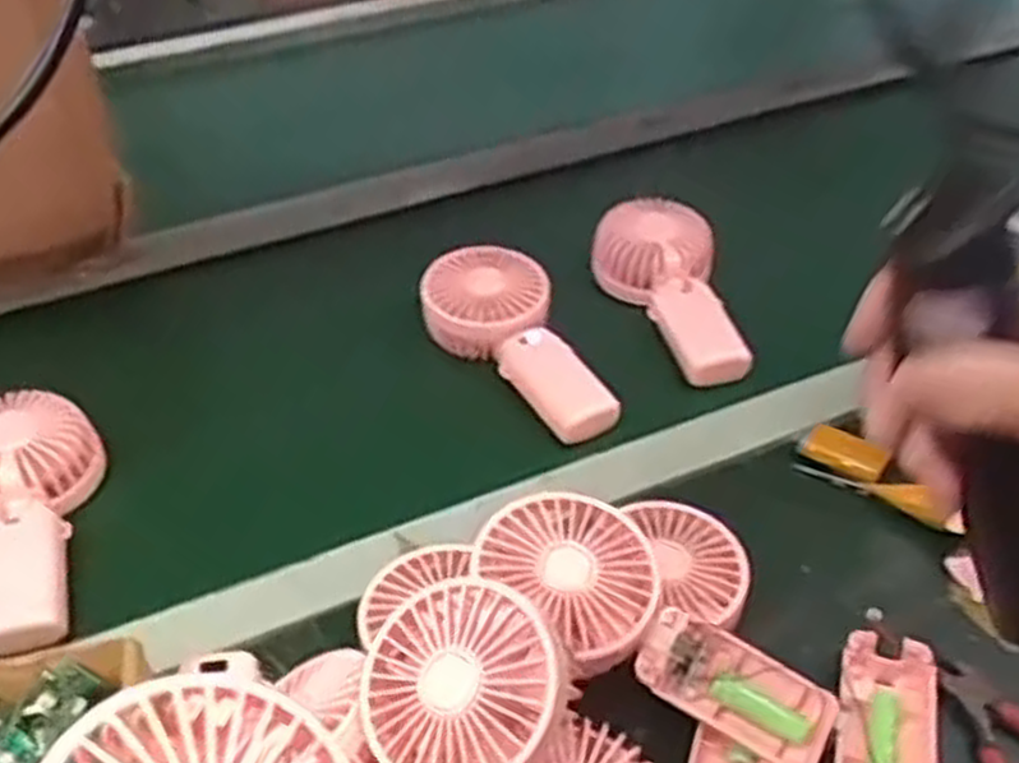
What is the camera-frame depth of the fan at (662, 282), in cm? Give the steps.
Edges: (634, 198), (696, 388)
True size parallel to the image plane ≈ 14.7 cm
Size in pixels = √((696 - 634)² + (388 - 198)²) = 200 px
Focal length ≈ 1010 px
Depth = focal length · true size / size in pixels = 1010 · 14.7 / 200 = 74.2 cm
